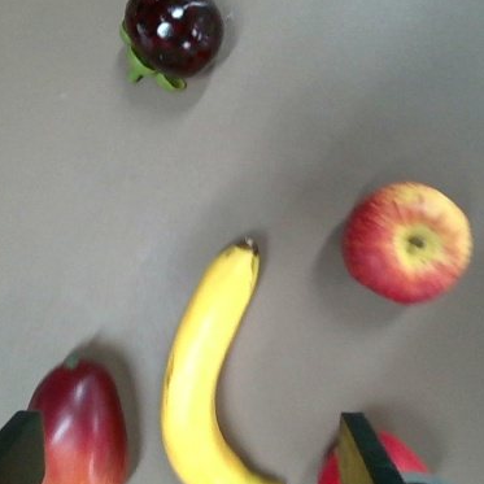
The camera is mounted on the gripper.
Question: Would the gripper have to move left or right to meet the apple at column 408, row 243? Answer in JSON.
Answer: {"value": "right"}

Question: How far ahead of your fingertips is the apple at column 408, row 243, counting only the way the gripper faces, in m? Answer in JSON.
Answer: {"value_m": 0.131}

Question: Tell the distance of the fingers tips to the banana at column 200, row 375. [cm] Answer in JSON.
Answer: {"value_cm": 16.9}

